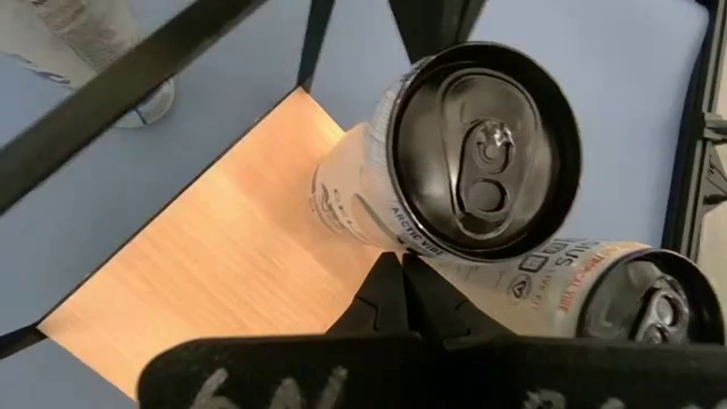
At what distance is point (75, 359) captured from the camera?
22.3 cm

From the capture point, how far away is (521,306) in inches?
4.60

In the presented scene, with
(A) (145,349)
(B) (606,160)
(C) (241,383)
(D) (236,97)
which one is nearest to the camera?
(C) (241,383)

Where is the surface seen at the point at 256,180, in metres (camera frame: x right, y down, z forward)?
(-0.068, -0.016, 0.222)

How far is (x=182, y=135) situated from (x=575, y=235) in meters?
0.336

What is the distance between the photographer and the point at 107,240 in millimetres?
234

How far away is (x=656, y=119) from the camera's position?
370 millimetres

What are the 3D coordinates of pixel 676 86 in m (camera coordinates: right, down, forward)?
(0.321, -0.125, 0.379)

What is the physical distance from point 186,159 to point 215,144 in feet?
0.070

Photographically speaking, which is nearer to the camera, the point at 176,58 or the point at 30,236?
the point at 176,58

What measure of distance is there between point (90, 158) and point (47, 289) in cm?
8.4

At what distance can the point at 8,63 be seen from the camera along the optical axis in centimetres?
22.7

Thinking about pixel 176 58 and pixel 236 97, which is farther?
pixel 236 97

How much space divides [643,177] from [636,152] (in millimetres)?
26

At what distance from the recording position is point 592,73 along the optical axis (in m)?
0.349

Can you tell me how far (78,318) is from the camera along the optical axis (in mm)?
193

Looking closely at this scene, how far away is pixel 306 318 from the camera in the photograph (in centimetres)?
22.5

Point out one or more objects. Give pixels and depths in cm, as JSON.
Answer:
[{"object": "Arctic Vibe can", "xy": [448, 170], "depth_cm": 8.6}]
